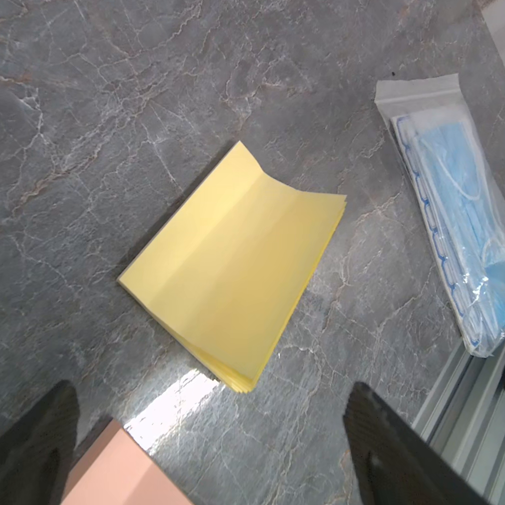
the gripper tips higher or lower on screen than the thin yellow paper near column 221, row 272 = lower
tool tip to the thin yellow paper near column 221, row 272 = 79 millimetres
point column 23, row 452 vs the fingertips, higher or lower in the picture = lower
